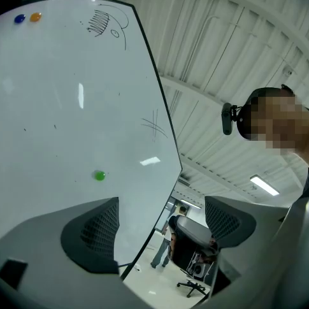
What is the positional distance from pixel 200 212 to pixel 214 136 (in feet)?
11.366

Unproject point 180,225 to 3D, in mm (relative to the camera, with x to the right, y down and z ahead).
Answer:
(43, 127, 144)

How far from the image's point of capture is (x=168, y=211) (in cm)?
366.0

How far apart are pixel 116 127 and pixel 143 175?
0.804ft

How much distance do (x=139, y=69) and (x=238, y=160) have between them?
8.162ft

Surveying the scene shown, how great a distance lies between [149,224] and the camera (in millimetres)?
549

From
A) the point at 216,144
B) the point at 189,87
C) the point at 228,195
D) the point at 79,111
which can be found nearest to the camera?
the point at 79,111

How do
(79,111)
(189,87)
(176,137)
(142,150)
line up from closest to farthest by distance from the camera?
(79,111), (142,150), (189,87), (176,137)

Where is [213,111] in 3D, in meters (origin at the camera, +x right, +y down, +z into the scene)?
(1.013, -0.754, 1.383)

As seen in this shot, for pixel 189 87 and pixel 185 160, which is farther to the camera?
pixel 185 160

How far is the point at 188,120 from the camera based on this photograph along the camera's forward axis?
1.772 m

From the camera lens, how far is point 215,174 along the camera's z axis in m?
2.406

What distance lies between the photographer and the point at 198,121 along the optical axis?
1661 millimetres

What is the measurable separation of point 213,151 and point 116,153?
219.5 centimetres

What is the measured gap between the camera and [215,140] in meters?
1.756

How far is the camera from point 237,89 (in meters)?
0.942

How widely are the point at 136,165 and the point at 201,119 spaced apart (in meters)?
1.693

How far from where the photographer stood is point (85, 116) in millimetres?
216

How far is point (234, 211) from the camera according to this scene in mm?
44

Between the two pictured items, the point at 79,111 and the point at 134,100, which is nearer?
the point at 79,111

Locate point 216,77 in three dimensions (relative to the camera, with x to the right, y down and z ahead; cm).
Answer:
(89.5, -115.9, 101.2)

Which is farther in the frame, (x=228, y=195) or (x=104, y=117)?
(x=228, y=195)

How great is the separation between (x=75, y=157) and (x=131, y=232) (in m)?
0.436
